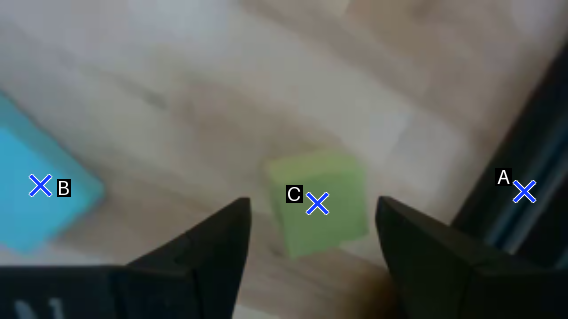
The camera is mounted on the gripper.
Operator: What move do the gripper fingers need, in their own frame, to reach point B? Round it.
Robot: left 0.08 meters, up 0.02 meters, back 0.02 meters
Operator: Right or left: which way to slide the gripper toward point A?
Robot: right
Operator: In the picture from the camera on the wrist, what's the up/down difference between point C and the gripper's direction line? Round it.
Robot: up 0.01 meters
